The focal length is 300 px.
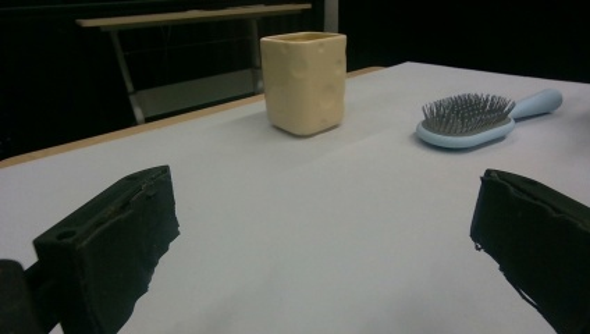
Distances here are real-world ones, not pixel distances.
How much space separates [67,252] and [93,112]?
1816mm

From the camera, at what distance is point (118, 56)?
1.482 m

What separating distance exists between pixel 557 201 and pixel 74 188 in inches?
14.26

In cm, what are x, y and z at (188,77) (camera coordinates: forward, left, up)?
(178.5, 63.2, 53.4)

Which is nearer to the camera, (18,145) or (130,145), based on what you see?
(130,145)

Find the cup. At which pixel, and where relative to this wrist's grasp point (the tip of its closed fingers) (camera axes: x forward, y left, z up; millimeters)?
(304, 82), offset (227, 0, 103)

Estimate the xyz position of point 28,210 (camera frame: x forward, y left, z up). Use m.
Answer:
(0.269, 0.239, -0.039)

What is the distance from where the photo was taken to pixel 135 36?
60.93 inches

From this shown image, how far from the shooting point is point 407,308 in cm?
16.7

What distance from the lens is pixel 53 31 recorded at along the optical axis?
4.288 feet

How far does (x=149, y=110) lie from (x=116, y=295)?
1.819m

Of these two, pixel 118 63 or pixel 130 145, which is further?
pixel 118 63

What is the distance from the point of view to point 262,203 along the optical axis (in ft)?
0.853

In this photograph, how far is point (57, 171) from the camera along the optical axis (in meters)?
0.331

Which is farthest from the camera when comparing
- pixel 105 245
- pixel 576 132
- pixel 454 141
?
pixel 576 132

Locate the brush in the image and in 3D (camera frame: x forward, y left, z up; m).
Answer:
[472,120], at (0.327, -0.193, 0.051)

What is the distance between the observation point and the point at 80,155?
36.7cm

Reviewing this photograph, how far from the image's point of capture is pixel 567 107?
16.46 inches

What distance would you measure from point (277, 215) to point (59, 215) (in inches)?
7.55
